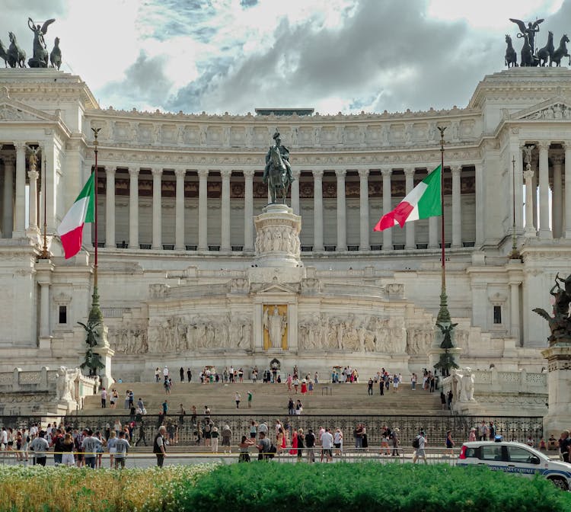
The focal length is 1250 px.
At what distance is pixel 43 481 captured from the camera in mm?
25562

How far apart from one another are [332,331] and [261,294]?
496cm

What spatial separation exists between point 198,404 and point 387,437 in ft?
43.6

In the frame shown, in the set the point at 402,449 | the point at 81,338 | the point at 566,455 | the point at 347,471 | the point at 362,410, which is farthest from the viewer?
the point at 81,338

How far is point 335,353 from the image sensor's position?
76.2 m

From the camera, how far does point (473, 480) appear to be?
892 inches

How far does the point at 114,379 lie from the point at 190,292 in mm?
7660

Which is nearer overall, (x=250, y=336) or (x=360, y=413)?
(x=360, y=413)

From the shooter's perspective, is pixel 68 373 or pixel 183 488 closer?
pixel 183 488

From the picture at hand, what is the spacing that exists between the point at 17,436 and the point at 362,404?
1750cm

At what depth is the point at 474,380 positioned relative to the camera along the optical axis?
192 ft

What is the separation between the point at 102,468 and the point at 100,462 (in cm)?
719

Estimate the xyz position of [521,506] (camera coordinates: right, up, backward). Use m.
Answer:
(4.13, -4.37, -21.83)

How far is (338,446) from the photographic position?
44.3 m

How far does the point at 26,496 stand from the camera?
80.8 ft

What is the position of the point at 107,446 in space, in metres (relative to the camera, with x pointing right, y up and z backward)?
(-6.08, -6.52, -42.75)

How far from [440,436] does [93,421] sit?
14023 millimetres

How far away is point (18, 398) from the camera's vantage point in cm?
5953

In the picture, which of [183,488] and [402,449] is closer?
[183,488]

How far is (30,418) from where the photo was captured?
49094mm

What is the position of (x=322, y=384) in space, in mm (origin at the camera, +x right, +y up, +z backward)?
(1910, -6637, -64688)

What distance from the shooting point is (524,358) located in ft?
243

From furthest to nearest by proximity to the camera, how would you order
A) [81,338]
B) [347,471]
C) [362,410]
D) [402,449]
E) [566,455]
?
1. [81,338]
2. [362,410]
3. [402,449]
4. [566,455]
5. [347,471]
